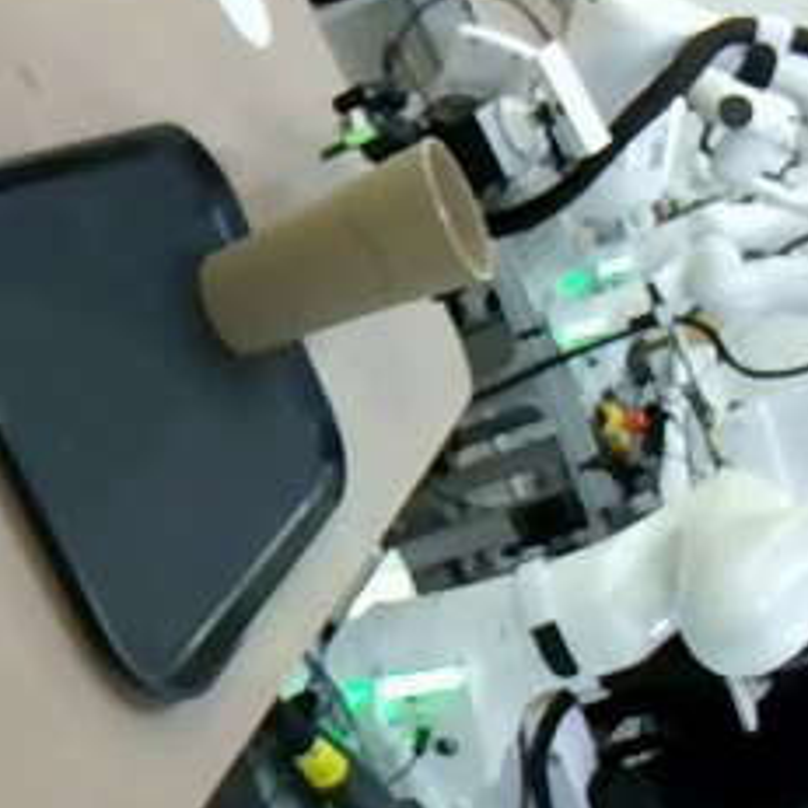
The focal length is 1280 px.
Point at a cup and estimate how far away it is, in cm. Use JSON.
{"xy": [397, 232], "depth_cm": 68.5}
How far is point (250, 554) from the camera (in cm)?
69.9
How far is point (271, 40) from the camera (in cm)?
102.6
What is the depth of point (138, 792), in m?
0.543
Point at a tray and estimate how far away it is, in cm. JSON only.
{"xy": [180, 466], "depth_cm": 66.9}
